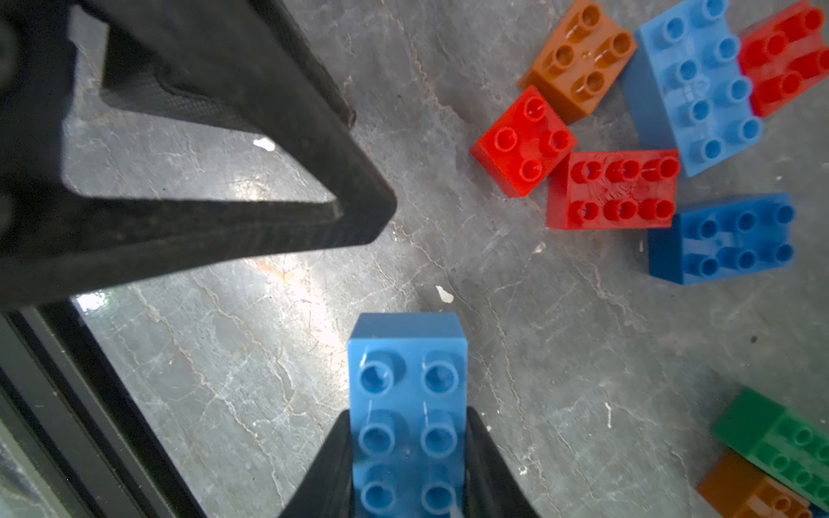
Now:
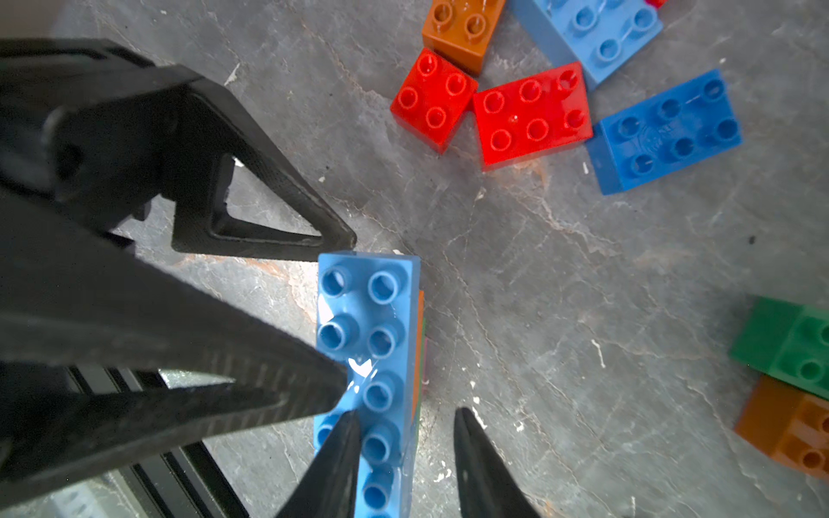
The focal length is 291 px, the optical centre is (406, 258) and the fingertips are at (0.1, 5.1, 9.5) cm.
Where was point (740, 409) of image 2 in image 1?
[705, 473]
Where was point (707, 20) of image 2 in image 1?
[778, 137]
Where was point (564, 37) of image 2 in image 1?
[671, 121]
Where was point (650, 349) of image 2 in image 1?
[651, 417]
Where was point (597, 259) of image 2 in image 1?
[629, 332]
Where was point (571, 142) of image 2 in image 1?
[649, 228]
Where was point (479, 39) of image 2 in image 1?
[591, 97]
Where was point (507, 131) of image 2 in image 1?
[596, 203]
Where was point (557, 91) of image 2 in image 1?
[654, 176]
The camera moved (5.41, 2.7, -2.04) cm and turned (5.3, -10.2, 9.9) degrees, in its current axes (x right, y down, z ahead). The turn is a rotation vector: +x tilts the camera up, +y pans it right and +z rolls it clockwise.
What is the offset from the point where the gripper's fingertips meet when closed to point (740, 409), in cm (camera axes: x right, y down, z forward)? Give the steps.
Same point in image 1: (705, 473)
Lens distortion: small
Corrected for the turn = (705, 473) rotated by (-5.3, 10.2, -9.9) degrees = (925, 504)
Disparity in x = 925 - 740 = 185 px
Pixels from centre = 925 - 406 = 519 px
Depth = (focal length × move right - pixels from centre × move ahead) / disparity = (291 × 5.41 - 519 × (-2.04)) / 185 = (1574.31 - (-1058.76)) / 185 = 2633.07 / 185 = 14.2 cm
Right of the camera ≈ 16.4 cm
Down from the camera ≈ 6.9 cm
From the fingertips = (right, down, depth) - fingertips = (16.4, 6.9, 14.2) - (0.1, 5.1, 9.5) = (16.3, 1.8, 4.7) cm
Between the fingers? no
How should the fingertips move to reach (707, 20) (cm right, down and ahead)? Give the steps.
Same point in image 1: (778, 137)
Lens distortion: small
Corrected for the turn = (778, 137) rotated by (-5.3, 10.2, -9.9) degrees = (893, 57)
Disparity in x = 893 - 707 = 186 px
Pixels from centre = 893 - 406 = 487 px
Depth = (focal length × move right - pixels from centre × move ahead) / disparity = (291 × 5.41 - 487 × (-2.04)) / 186 = (1574.31 - (-993.48)) / 186 = 2567.79 / 186 = 13.8 cm
Right of the camera ≈ 14.3 cm
Down from the camera ≈ -10.6 cm
From the fingertips = (right, down, depth) - fingertips = (14.3, -10.6, 13.8) - (0.1, 5.1, 9.5) = (14.2, -15.7, 4.3) cm
Between the fingers? no
